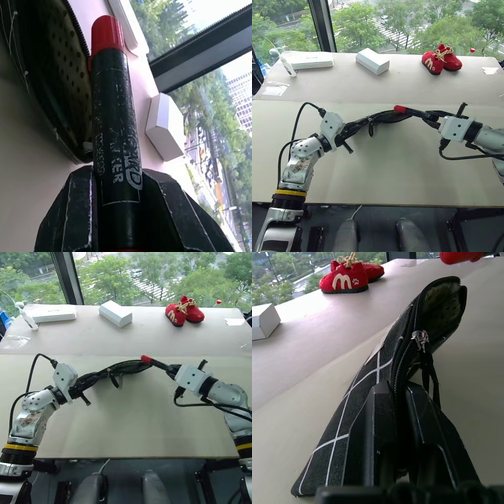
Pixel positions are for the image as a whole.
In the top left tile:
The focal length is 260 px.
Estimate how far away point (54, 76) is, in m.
0.215
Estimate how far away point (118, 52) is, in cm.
11.6
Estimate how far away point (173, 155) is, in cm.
51.0
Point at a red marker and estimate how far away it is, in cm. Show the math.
Pixel: (114, 144)
Edge pixels: (93, 148), (139, 144)
Size in the image = sqrt((139 - 93)^2 + (148 - 144)^2) = 46 px
Actual size: about 1.7 cm
Depth = focal length * actual size / size in the image = 260 * 1.7 / 46 = 9.6 cm
